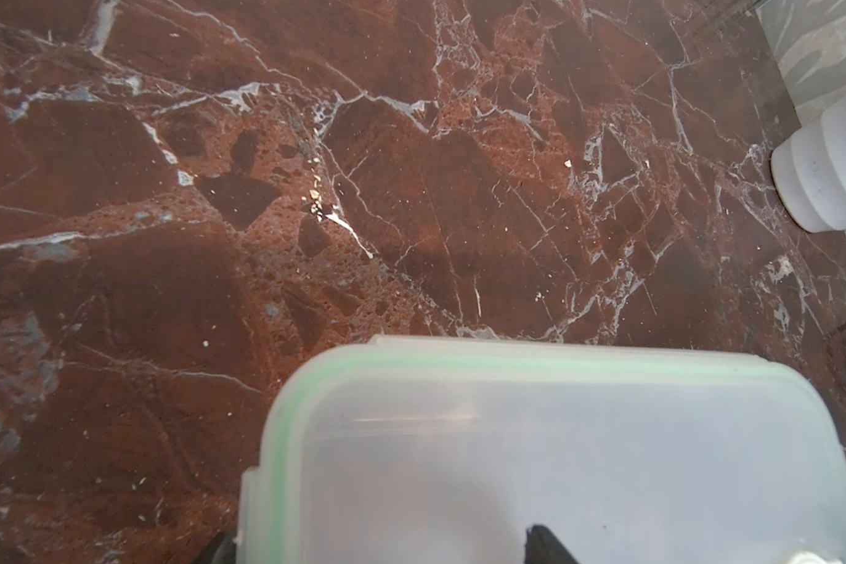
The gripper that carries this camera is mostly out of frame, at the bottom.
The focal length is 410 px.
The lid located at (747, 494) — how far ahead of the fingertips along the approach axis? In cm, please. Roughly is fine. 3 cm forward.
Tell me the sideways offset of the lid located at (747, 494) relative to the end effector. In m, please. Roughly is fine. Just about 0.11 m to the right.
